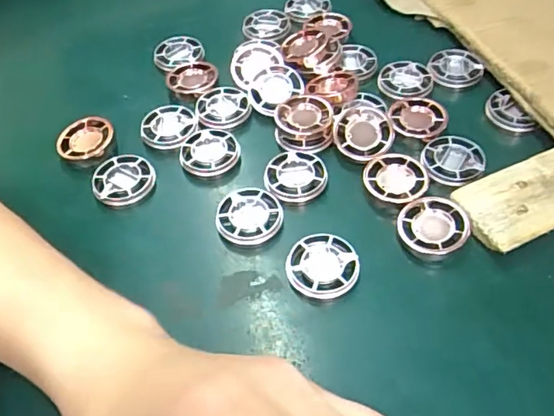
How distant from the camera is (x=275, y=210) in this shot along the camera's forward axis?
31.8 cm

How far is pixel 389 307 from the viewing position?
0.286 metres

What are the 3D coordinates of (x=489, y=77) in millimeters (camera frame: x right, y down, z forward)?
(156, -96, 386)

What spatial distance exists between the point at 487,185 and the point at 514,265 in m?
0.050

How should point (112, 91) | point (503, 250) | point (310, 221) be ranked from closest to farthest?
point (503, 250)
point (310, 221)
point (112, 91)

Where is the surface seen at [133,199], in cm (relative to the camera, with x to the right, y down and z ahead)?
(-9.1, -0.6, 33.1)

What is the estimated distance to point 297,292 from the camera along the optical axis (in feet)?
0.944

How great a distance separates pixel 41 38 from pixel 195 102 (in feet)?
0.687

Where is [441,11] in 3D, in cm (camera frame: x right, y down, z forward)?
(13.4, -16.0, 42.8)

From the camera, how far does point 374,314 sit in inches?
11.19

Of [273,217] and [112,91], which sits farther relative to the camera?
[112,91]

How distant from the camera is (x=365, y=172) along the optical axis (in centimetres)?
33.0

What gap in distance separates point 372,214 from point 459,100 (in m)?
0.131

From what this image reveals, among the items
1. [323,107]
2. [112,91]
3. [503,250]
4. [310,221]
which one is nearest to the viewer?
[503,250]

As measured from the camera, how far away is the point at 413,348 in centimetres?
27.4

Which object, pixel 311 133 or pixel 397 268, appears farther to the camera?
pixel 311 133

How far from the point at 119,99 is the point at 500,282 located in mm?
300

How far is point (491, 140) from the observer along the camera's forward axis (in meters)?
0.368

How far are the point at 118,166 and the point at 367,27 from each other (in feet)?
0.835

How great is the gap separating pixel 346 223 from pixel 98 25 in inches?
13.28

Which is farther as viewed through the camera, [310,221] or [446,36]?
[446,36]

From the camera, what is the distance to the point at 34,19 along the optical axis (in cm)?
50.7

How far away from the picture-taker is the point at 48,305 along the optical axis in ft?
0.767
